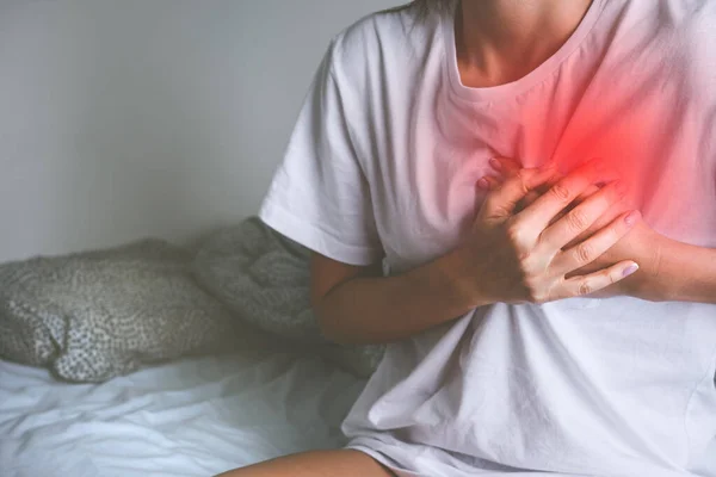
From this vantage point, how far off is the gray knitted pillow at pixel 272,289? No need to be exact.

5ft

